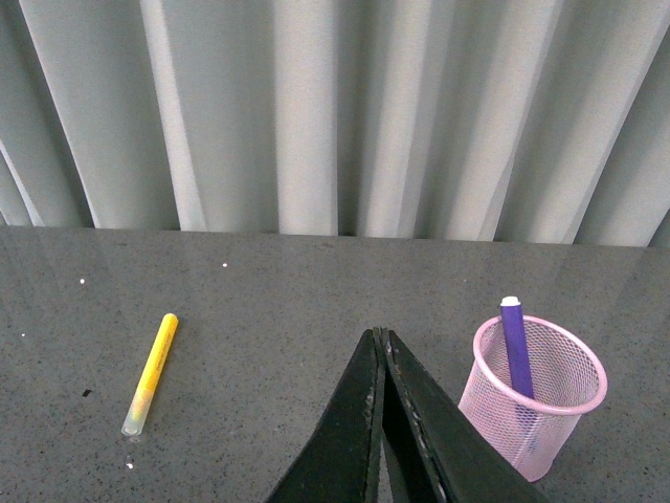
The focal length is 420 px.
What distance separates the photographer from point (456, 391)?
1.275 ft

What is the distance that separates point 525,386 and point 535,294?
23.7 centimetres

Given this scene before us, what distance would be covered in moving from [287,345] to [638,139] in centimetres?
54.0

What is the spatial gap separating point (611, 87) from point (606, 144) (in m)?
0.068

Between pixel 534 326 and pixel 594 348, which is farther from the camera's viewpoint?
pixel 594 348

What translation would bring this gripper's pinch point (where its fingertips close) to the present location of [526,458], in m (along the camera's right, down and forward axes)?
(0.129, 0.124, 0.198)

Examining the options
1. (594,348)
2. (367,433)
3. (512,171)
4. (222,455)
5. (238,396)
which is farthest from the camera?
(512,171)

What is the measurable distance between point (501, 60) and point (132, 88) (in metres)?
0.453

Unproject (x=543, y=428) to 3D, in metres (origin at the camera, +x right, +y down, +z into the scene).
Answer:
(0.139, 0.113, 0.276)

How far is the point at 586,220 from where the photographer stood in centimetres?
64.9

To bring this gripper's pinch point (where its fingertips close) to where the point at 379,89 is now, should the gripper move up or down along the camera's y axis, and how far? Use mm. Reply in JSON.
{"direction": "up", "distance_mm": 231}

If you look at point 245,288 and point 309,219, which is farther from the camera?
point 309,219

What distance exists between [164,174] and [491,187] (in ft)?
1.516

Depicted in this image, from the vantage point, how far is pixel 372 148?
56.5 centimetres

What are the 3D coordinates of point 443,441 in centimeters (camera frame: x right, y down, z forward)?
(1.7, 2.8, 6.4)

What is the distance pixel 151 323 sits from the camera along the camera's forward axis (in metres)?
0.445

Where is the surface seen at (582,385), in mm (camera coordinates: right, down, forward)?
(181, 93, 303)

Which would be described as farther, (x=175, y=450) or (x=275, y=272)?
(x=275, y=272)

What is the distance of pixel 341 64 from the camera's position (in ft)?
1.631

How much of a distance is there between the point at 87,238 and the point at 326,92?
1.270 ft

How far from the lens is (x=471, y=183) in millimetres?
586

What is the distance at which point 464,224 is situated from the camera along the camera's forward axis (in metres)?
0.624

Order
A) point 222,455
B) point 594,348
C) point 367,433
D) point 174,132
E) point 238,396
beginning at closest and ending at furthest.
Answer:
1. point 367,433
2. point 222,455
3. point 238,396
4. point 594,348
5. point 174,132

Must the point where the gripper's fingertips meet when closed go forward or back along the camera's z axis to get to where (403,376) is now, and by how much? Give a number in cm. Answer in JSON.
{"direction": "back", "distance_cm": 2.2}

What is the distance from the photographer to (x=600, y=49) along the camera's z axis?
489 millimetres

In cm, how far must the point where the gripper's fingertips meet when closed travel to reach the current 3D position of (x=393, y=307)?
39.0

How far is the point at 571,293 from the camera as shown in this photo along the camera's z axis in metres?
0.528
